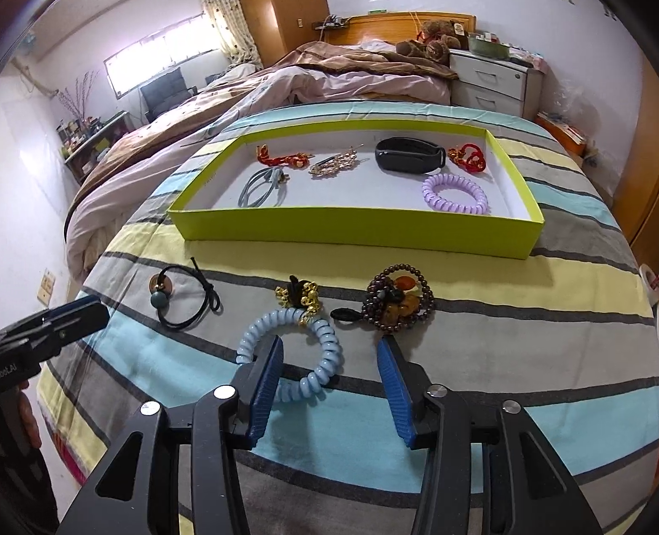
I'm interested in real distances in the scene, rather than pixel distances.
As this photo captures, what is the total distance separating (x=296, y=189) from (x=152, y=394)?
0.197 metres

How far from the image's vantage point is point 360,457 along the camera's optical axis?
3.55 inches

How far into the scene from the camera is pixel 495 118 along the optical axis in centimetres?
29.1

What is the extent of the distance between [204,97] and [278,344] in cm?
188.7

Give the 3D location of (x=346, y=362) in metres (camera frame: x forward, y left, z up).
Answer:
(0.122, -0.009, -0.047)

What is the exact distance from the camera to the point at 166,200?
262 mm

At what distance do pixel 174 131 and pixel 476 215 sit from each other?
90.8 centimetres

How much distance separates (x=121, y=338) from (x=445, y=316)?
9.06 inches

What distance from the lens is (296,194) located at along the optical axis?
216 millimetres

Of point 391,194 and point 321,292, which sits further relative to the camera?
point 391,194

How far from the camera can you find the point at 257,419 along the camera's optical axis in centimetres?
7.0

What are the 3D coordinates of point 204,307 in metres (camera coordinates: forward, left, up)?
(0.157, 0.083, -0.026)

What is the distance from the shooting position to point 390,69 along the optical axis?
2.834ft

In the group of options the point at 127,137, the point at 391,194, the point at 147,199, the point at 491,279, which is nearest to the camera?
the point at 491,279

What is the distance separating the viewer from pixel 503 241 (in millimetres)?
133

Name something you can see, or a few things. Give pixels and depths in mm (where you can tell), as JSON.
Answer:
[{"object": "dark bead bracelet", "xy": [397, 304]}, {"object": "purple coil band", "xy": [455, 193]}, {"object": "light blue coil band", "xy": [288, 353]}, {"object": "lime-green tray", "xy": [355, 235], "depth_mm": 161}, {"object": "gold charm clip", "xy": [298, 296], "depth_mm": 141}, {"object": "black wristband", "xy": [410, 156], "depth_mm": 200}]

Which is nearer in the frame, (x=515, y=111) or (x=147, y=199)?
(x=147, y=199)

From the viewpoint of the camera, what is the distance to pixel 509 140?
0.812 feet
